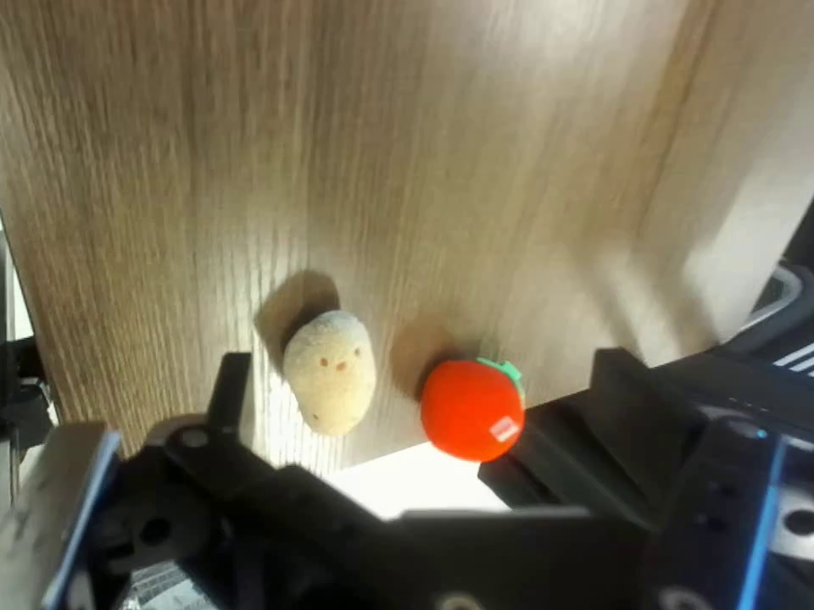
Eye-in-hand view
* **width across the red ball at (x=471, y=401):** 5.3 cm.
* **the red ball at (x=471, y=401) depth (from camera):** 30.8 cm.
